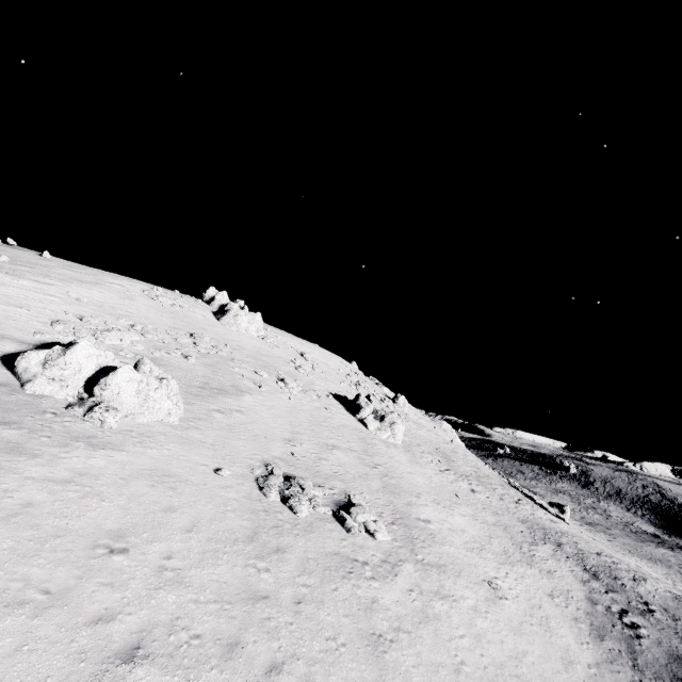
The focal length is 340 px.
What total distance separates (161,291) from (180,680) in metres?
41.0

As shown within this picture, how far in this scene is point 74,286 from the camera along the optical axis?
30.3 m

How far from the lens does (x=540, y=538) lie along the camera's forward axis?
2605 centimetres

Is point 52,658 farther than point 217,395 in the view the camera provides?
No

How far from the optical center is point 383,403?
52750 millimetres

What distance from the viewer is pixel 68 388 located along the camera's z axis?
50.6 ft

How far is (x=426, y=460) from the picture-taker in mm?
34188

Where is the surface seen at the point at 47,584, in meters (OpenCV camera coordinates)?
(-6.82, 5.66, 7.92)

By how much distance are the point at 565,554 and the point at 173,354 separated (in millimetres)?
32503

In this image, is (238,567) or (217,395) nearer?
(238,567)

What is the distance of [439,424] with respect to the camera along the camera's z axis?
2943 inches

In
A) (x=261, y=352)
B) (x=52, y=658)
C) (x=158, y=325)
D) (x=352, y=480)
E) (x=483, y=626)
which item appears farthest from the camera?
(x=261, y=352)

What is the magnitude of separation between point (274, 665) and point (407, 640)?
5.03 metres

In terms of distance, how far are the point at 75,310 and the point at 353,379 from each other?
124 ft

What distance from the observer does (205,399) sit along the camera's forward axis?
866 inches

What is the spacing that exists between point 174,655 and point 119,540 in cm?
369

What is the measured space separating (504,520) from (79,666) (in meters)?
28.4

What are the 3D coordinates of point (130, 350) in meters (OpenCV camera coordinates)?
(-14.62, 0.63, 23.69)

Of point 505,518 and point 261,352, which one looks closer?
point 505,518

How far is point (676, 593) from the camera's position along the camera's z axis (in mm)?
23891

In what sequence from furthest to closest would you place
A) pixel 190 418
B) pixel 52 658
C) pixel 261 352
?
pixel 261 352 > pixel 190 418 > pixel 52 658

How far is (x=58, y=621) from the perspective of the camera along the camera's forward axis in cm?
732

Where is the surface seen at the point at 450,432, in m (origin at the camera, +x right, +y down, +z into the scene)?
(23.80, 19.86, 74.31)
